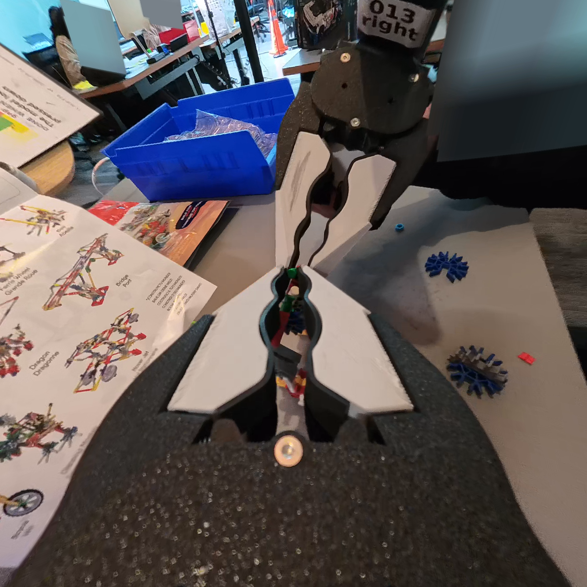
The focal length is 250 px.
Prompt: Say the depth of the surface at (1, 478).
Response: 11.8 cm.

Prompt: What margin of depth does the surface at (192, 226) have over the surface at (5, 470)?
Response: 24.8 cm.

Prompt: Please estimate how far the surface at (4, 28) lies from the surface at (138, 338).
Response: 693.6 cm.

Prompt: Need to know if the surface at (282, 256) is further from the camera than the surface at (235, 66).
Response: No.

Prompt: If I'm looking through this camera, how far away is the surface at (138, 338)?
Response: 15.9 cm.

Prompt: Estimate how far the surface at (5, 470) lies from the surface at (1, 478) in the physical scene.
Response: 0.4 cm.

